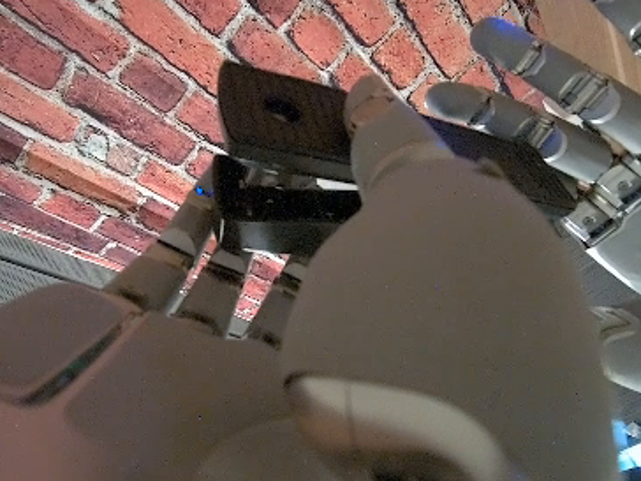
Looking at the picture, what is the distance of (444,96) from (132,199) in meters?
0.63

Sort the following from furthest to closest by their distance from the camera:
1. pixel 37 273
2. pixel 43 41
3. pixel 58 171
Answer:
1. pixel 37 273
2. pixel 58 171
3. pixel 43 41

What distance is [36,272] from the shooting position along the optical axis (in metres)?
1.34

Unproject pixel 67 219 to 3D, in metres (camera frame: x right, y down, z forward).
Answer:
(-0.446, -0.034, 0.662)

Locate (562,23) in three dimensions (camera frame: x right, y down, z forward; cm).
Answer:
(35.7, -29.7, 61.7)

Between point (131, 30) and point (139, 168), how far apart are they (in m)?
0.20

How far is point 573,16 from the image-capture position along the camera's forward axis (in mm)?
578

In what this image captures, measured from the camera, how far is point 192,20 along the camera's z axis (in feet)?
1.71

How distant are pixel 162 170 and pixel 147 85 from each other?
0.454 feet

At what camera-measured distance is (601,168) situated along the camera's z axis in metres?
0.20

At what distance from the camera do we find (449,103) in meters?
0.19

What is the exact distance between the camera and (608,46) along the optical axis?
0.55 m

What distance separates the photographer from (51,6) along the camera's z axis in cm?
46.5

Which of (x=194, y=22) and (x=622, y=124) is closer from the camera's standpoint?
(x=622, y=124)

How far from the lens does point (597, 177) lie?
19.8cm

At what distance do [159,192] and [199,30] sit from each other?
27.2 cm

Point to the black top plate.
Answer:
(287, 122)

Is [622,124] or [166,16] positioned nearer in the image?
[622,124]
